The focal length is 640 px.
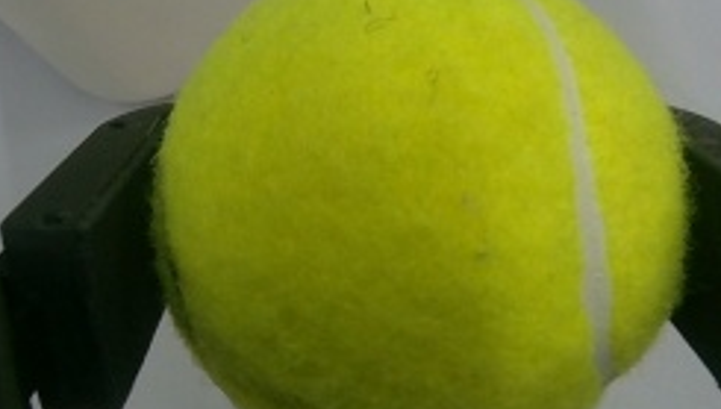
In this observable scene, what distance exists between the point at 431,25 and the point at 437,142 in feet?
0.04

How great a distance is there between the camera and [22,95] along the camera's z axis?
9.94 inches

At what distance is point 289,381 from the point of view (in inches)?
2.61

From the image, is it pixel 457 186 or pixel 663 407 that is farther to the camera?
pixel 663 407

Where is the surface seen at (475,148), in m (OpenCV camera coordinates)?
(0.011, -0.005, 0.062)

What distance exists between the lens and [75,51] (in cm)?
20.3

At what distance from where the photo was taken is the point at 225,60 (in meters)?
0.07

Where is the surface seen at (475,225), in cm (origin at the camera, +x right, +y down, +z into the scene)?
(1.1, 0.2, 6.1)

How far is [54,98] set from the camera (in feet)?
0.82

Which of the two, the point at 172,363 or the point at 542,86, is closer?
the point at 542,86

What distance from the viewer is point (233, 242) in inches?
2.58

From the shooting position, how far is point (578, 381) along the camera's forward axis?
6.7 cm

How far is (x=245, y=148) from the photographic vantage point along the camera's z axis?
0.215 ft

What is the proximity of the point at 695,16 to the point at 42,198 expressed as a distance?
261mm

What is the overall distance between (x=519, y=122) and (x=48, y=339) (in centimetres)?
5.7

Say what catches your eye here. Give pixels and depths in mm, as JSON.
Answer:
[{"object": "yellow tennis ball", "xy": [419, 210], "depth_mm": 61}]

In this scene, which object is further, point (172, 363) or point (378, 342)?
point (172, 363)
